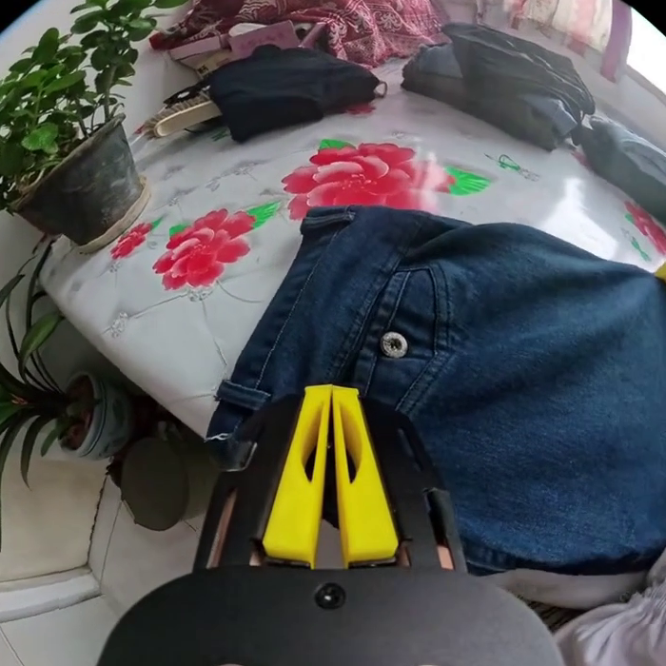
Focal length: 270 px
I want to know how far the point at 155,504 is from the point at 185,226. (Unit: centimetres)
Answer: 67.7 cm
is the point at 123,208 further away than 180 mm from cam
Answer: Yep
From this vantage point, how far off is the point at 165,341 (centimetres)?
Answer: 21.0 cm
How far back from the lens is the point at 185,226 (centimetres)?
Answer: 28.5 cm
